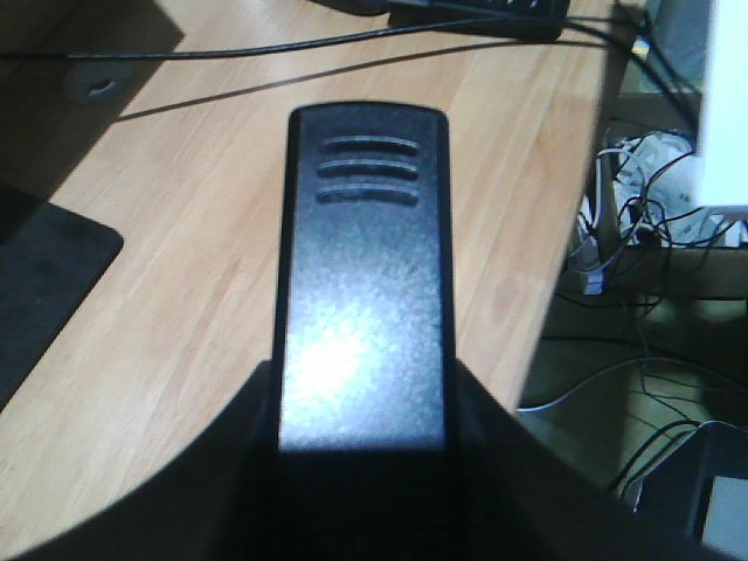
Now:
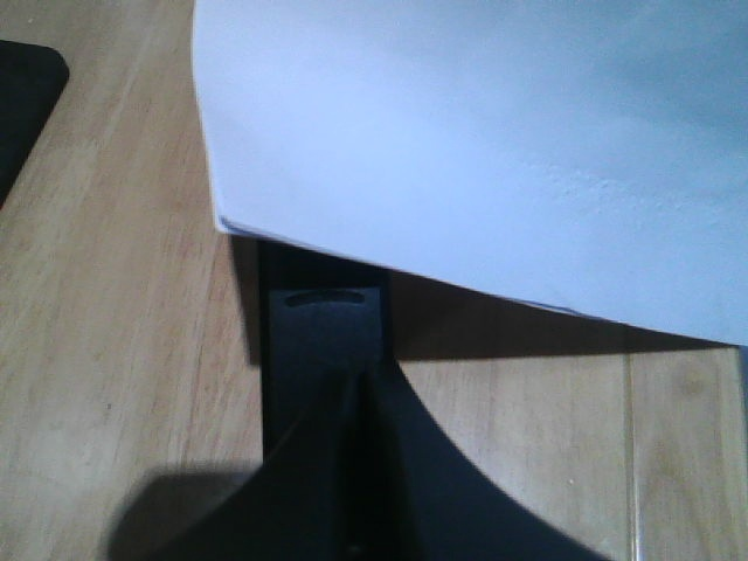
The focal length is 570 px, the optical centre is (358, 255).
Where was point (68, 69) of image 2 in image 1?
[123, 243]
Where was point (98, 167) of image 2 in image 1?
[122, 312]
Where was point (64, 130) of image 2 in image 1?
[112, 282]
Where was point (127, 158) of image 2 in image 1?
[140, 309]
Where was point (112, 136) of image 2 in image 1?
[137, 291]
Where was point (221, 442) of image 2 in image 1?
hidden
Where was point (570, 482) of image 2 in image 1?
out of view
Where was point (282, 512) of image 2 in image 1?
on the gripper
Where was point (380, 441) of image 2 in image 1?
on the gripper
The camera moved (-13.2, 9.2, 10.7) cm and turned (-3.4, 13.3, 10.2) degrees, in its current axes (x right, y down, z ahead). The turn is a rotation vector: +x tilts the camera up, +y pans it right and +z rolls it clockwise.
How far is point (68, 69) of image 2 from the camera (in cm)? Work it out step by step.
Same point in image 1: (123, 243)
Lens distortion: small
With the camera's turn undone = (123, 243) rotated by (3.4, -13.3, -10.2) degrees = (-53, 266)
Parallax in y = 266 - 69 = 197 px
Pixels from centre = 266 - 255 = 11 px
Depth = (focal length * move down - pixels from centre * move ahead) / parallax = (570 * 9.2 - 11 * 10.7) / 197 = (5244 - 117.7) / 197 = 5126.3 / 197 = 26.0 cm
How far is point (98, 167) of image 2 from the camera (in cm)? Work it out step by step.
Same point in image 1: (122, 312)
Lens distortion: small
With the camera's turn undone = (122, 312) rotated by (3.4, -13.3, -10.2) degrees = (-36, 342)
Parallax in y = 342 - 167 = 175 px
Pixels from centre = 342 - 255 = 87 px
Depth = (focal length * move down - pixels from centre * move ahead) / parallax = (570 * 9.2 - 87 * 10.7) / 175 = (5244 - 930.9) / 175 = 4313.1 / 175 = 24.6 cm
